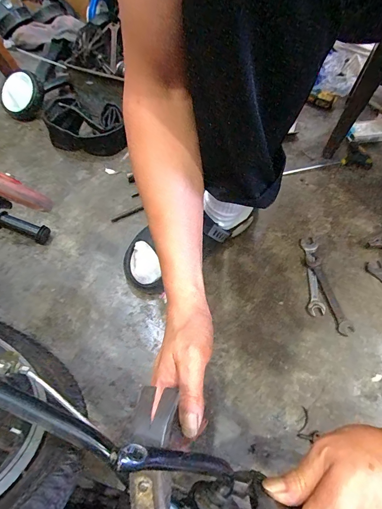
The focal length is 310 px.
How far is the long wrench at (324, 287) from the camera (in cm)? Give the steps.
Edges: (301, 239), (343, 336)
Real span parallel to the image plane ≈ 17.9 cm
Span in pixels = √((343 − 301)² + (336 − 239)²) = 106 px
Depth = focal length × real span ÷ span in pixels = 310 × 17.9 ÷ 106 = 52.3 cm
